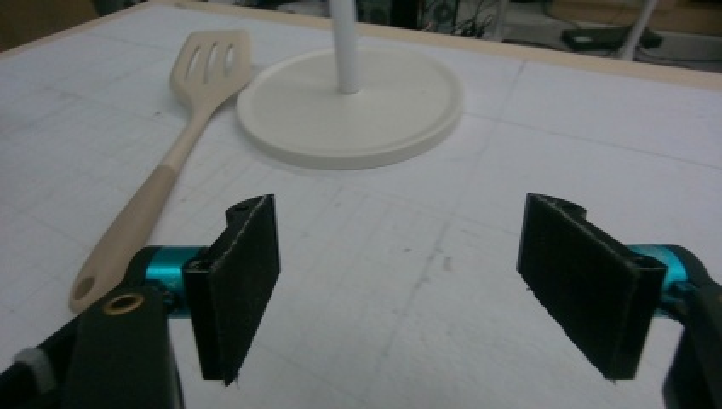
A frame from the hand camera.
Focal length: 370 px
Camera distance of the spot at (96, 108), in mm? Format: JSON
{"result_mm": 367}

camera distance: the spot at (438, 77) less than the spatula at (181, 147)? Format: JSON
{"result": false}

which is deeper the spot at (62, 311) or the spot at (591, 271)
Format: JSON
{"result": "spot at (62, 311)"}

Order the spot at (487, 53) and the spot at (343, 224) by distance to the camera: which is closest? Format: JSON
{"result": "spot at (343, 224)"}

